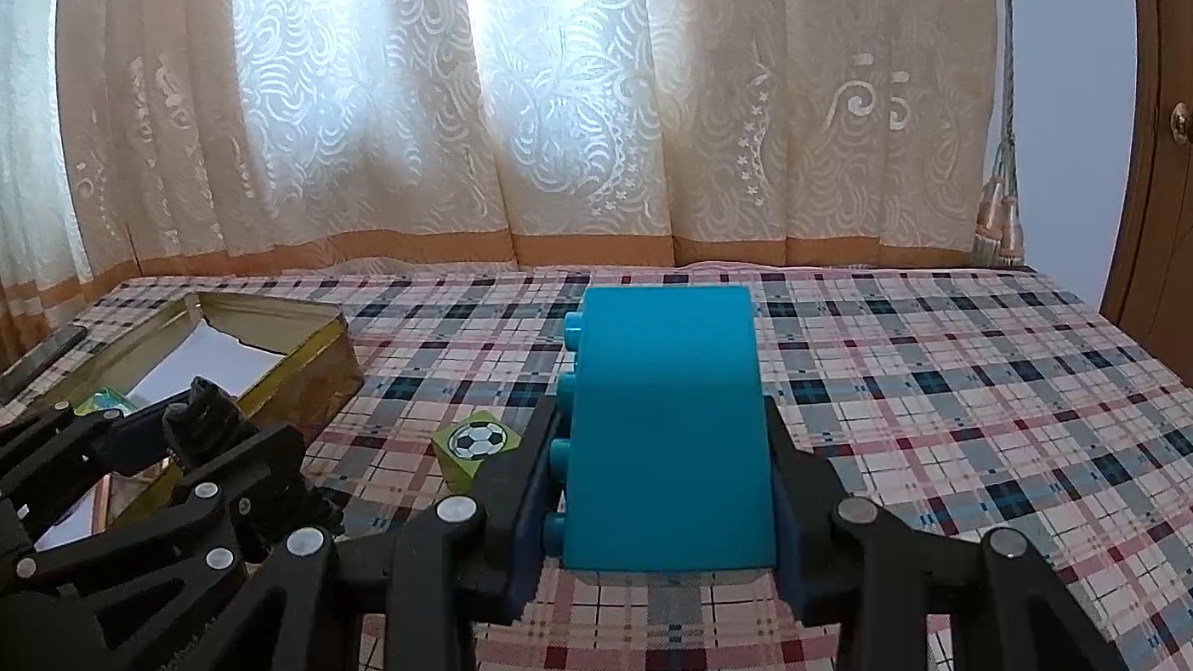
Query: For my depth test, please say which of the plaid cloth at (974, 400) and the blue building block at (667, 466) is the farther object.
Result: plaid cloth
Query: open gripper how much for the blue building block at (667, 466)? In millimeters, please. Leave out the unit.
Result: 37
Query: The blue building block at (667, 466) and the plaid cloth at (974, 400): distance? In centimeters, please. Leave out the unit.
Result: 27.3
